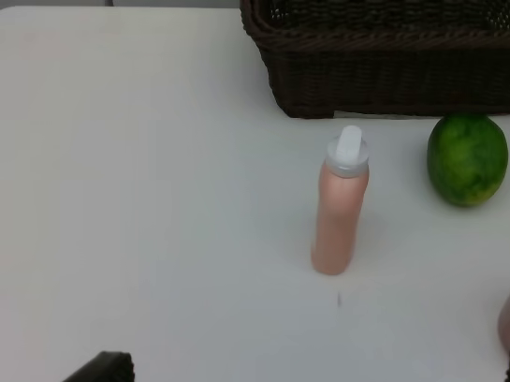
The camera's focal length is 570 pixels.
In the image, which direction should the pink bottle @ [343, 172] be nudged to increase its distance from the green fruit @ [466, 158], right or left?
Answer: Left.
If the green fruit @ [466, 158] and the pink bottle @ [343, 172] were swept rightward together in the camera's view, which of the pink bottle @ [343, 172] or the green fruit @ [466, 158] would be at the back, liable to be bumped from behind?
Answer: The pink bottle.
